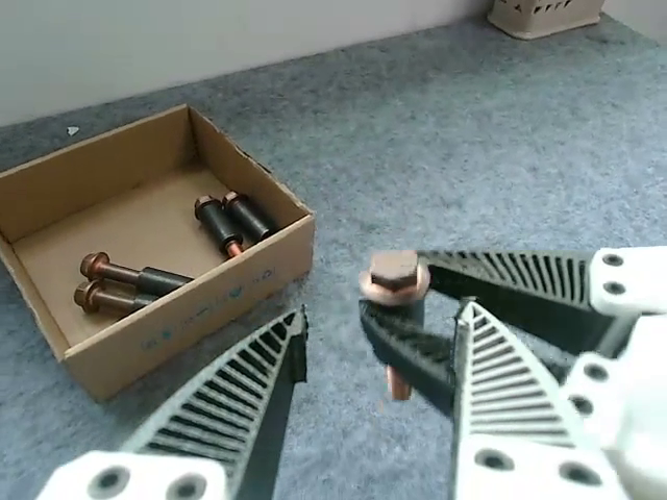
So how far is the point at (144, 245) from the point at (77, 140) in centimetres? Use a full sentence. Measured in 3D, the distance from the point at (144, 245) to the point at (77, 140) is 14.4 cm.
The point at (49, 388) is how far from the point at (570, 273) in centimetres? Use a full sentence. The point at (49, 388) lies at a distance from the point at (570, 273) of about 27.4 cm.
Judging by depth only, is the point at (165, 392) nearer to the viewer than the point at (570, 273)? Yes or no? no
